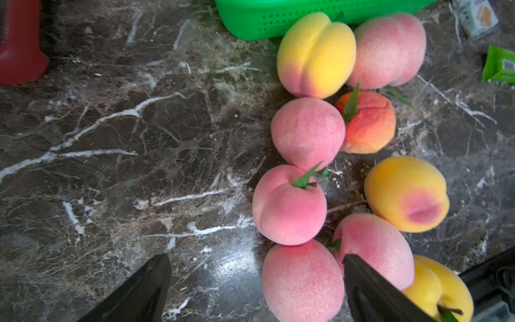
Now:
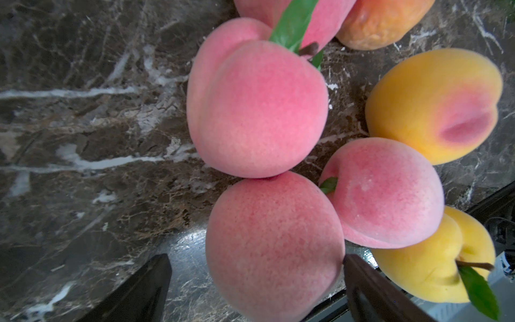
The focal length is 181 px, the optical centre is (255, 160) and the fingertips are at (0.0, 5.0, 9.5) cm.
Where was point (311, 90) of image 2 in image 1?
[314, 207]
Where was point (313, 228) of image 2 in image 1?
[320, 277]
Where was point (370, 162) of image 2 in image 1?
[357, 235]
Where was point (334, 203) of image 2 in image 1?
[339, 259]
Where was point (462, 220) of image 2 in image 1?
[442, 273]
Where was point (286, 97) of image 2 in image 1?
[301, 215]
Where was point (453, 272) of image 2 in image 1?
[434, 314]
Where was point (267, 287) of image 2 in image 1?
[296, 306]
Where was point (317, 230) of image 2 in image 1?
[322, 278]
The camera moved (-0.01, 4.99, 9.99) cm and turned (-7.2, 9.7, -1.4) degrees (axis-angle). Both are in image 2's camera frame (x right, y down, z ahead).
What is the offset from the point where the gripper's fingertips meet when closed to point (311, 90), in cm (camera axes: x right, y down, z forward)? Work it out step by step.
In image 1: (314, 207)
Lens distortion: small, but non-square pixels can throw off triangulation
Estimated depth: about 8.2 cm
Right of the camera: about 2.5 cm
Down from the camera: about -3.0 cm
From the fingertips = (right, down, depth) - fingertips = (2.5, -3.0, 8.2) - (0.0, 5.0, 9.5) = (2.5, -8.0, -1.3) cm
Between the fingers? no
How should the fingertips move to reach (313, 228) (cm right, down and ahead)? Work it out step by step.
In image 1: (320, 277)
Lens distortion: small
Without the rotation = (320, 277) rotated by (7.2, -9.7, 1.4) degrees = (282, 244)
Shift in x = 282 - 313 = -31 px
Pixels from centre = 282 - 255 = 27 px
Depth = (focal length * move right - pixels from centre * move ahead) / shift = (181 * (-0.01) - 27 * 9.99) / (-31) = (-1.81 - 269.73) / (-31) = -271.54 / (-31) = 8.8 cm
Right of the camera: about 2.8 cm
Down from the camera: about 3.1 cm
From the fingertips = (right, down, depth) - fingertips = (2.8, 3.1, 8.8) - (0.0, 5.0, 9.5) = (2.8, -1.9, -0.7) cm
Between the fingers? no
